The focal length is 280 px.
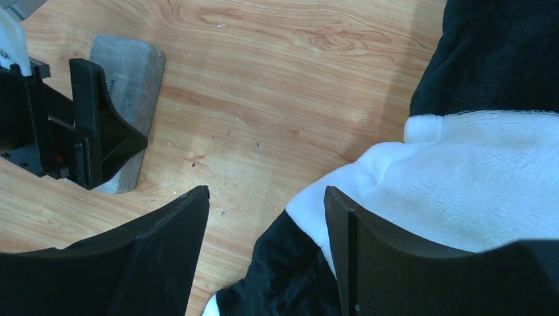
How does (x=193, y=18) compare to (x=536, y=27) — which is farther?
(x=193, y=18)

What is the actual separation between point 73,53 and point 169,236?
0.347m

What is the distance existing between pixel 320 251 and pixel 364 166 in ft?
0.242

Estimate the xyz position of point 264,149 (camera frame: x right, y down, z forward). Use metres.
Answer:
(-0.014, -0.007, 0.301)

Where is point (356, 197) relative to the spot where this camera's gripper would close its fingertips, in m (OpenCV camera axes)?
(0.065, 0.011, 0.061)

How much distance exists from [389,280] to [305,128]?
23.9cm

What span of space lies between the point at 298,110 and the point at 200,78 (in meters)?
0.115

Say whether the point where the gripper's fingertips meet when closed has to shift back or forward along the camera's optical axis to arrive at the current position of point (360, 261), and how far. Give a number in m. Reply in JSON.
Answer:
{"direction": "back", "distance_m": 0.063}

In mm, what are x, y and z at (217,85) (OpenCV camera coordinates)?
(-64, -78, 310)

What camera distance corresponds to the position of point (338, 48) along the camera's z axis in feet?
0.966

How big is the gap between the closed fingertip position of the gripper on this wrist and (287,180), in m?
0.149

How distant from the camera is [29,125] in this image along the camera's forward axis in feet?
0.638

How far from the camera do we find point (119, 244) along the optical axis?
0.237 feet

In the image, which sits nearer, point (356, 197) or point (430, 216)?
point (430, 216)

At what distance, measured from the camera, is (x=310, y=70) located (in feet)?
0.976

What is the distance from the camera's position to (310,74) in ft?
0.975

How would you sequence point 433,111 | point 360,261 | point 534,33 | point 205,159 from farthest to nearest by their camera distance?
1. point 205,159
2. point 433,111
3. point 534,33
4. point 360,261

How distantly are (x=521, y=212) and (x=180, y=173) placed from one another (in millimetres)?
286

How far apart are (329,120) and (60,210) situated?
0.327 m

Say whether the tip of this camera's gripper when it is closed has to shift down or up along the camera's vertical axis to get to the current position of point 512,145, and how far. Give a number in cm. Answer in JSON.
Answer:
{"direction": "up", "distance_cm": 2.5}

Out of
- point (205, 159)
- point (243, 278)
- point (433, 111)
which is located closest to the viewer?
point (433, 111)

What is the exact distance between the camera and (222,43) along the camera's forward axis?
0.310 m

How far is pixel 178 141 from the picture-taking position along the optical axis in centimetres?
31.4

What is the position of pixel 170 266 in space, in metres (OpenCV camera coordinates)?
(-0.036, 0.038, 0.096)

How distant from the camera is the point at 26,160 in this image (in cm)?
21.1

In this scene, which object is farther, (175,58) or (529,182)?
(175,58)

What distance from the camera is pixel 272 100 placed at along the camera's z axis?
30.2 cm
